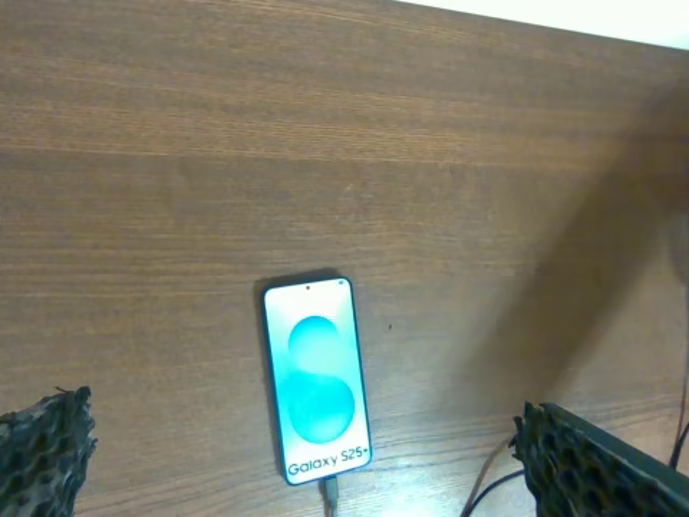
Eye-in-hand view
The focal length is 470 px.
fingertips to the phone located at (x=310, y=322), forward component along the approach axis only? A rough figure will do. That'd be 0.24 m.
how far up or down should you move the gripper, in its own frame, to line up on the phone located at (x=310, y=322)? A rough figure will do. Go 0.14 m down.
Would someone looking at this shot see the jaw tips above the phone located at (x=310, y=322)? No.
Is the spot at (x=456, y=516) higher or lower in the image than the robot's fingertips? The spot at (x=456, y=516) is lower in the image.
